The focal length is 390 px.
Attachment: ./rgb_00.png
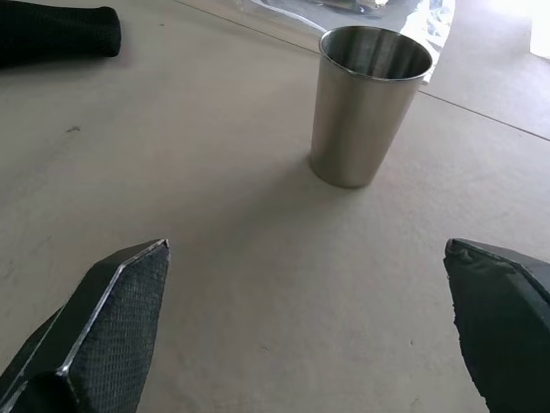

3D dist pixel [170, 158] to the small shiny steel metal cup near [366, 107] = 12 cm
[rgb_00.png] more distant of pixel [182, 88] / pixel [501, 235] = pixel [182, 88]
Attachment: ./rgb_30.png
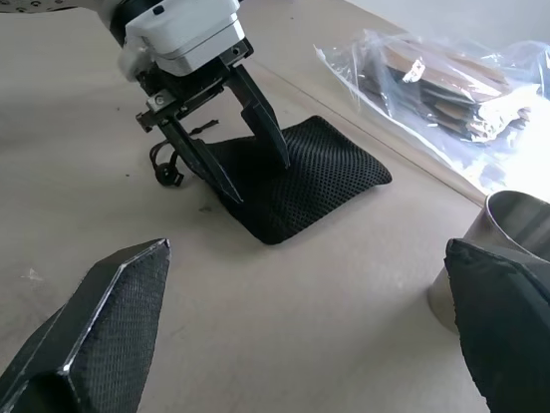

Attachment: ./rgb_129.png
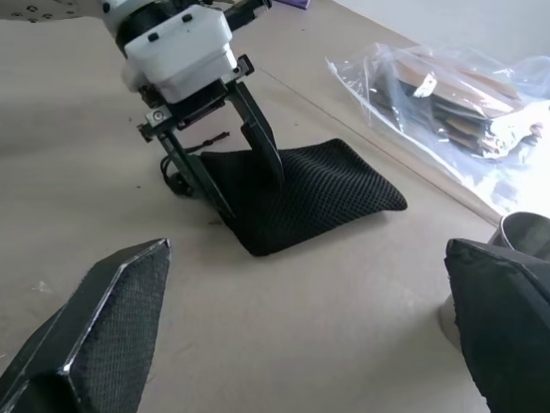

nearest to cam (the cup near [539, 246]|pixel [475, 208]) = the cup near [539, 246]
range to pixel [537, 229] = 23 cm
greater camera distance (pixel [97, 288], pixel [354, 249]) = pixel [354, 249]
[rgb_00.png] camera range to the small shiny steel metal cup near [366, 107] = 20 cm
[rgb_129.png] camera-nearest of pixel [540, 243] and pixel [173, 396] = pixel [173, 396]
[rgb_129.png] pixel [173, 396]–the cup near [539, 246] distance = 22 cm
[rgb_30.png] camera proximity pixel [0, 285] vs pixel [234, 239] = pixel [0, 285]
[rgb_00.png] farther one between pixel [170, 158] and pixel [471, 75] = pixel [471, 75]
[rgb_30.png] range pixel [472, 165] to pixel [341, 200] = 17 cm
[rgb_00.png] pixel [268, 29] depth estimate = 37 cm
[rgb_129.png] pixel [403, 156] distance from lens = 39 cm
